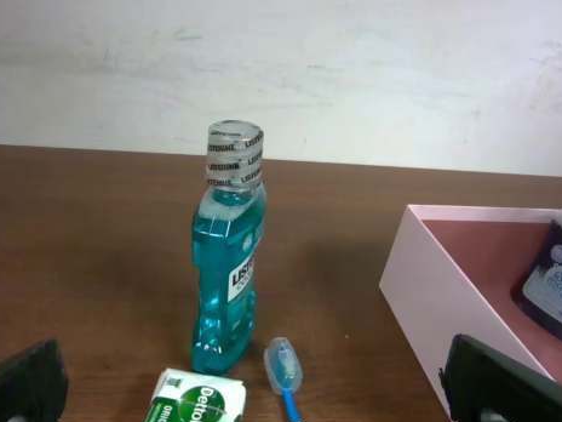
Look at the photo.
Prompt: Euclidean distance to the gripper's fingertips: which is larger, that of the toothbrush near (284, 371) or that of the soap pack near (194, 406)? Name the object.
Response: toothbrush

Prompt: If the toothbrush near (284, 371) had to go to where the mouthwash near (228, 267) is, what would the move be in the camera's left/right, up/down and forward/back directions? [mm]
Response: left: 35 / up: 77 / back: 39

